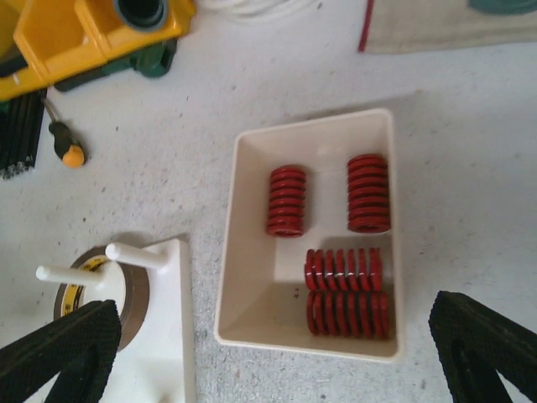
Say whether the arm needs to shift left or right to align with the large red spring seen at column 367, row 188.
right
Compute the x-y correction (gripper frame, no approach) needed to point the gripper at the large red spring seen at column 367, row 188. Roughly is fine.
right 3 inches, then down 1 inch
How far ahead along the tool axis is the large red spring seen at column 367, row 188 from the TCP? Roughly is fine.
about 5 inches
